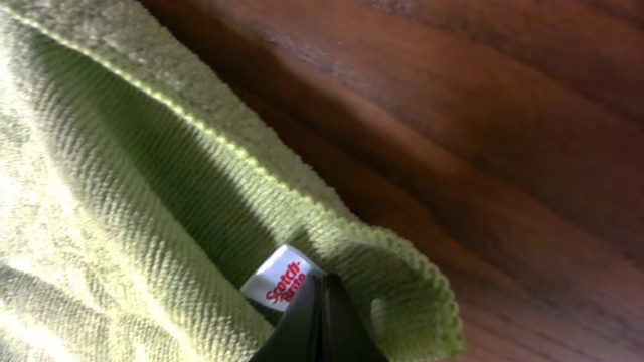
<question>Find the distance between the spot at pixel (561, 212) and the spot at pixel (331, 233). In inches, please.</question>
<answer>about 2.3 inches</answer>
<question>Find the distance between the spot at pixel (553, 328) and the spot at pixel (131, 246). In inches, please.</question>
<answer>about 4.7 inches</answer>
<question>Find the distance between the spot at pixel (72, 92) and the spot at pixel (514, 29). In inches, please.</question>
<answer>about 4.4 inches</answer>
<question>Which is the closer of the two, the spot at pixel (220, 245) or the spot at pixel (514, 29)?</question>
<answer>the spot at pixel (514, 29)</answer>
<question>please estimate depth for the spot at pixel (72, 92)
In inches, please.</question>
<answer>about 3.4 inches</answer>
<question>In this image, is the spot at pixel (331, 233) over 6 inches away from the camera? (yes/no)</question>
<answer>no</answer>
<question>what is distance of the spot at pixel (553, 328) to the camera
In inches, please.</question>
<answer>about 3.5 inches</answer>
